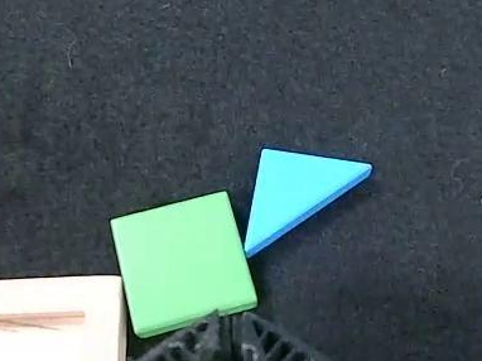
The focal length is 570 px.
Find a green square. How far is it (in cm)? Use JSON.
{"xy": [183, 263], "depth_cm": 16.5}
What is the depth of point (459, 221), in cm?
18.0
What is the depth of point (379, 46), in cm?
19.9
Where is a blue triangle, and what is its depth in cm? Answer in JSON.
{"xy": [299, 193], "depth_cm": 17.3}
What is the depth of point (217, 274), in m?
0.16
